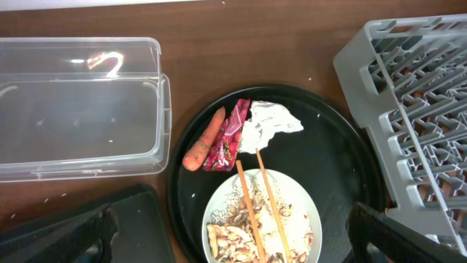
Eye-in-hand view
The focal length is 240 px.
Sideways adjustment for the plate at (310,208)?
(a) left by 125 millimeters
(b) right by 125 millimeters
b
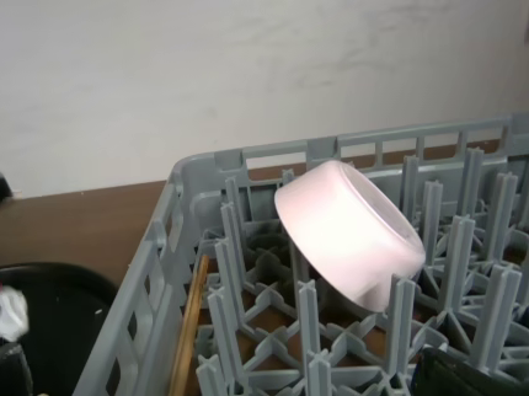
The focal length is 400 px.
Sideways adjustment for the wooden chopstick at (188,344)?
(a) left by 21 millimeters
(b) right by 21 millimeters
a
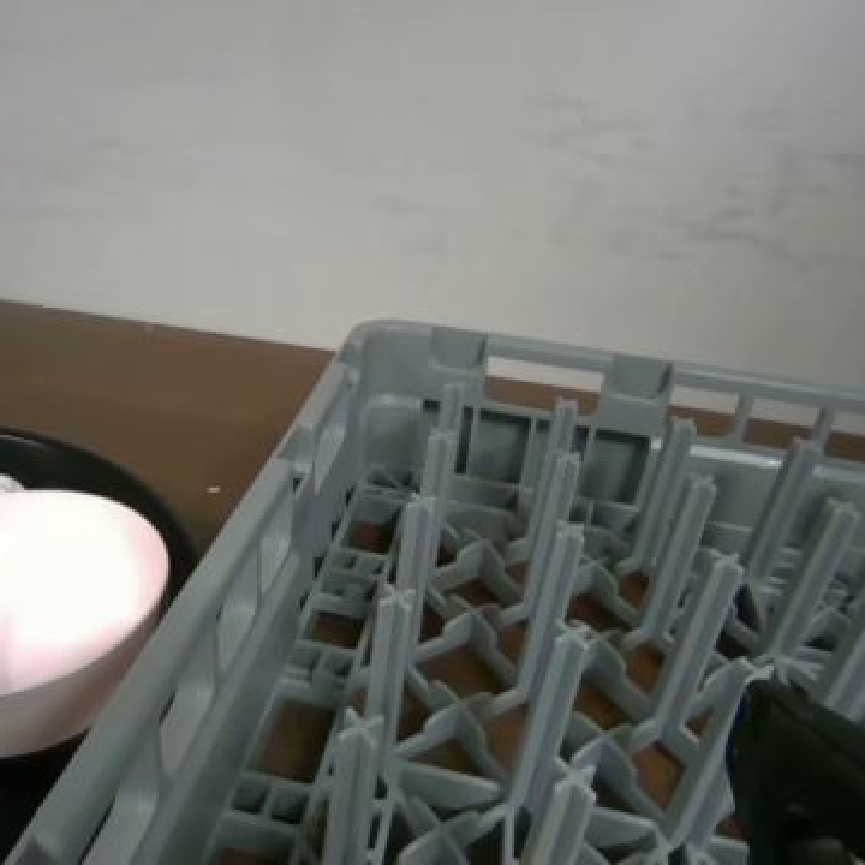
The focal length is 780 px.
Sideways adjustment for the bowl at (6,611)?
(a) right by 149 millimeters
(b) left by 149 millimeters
b
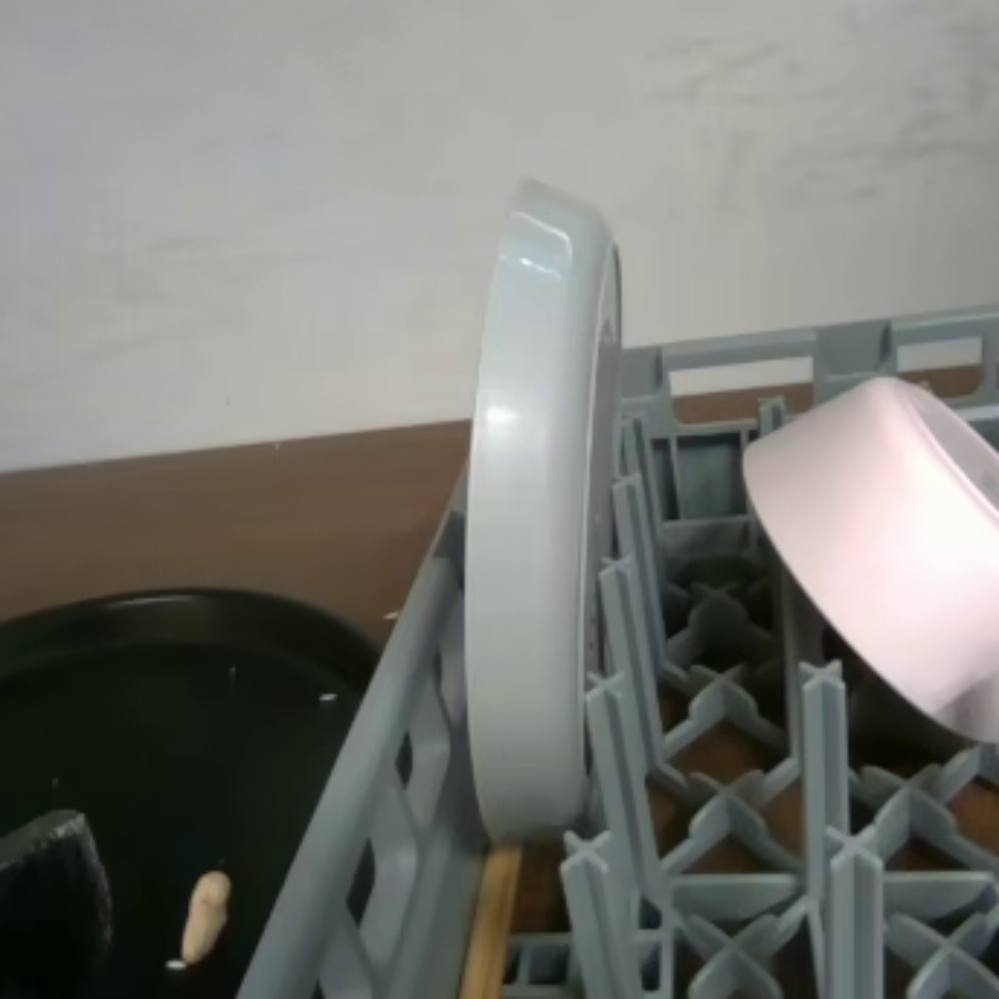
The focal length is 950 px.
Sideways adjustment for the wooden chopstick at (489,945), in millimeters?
left by 15 millimeters
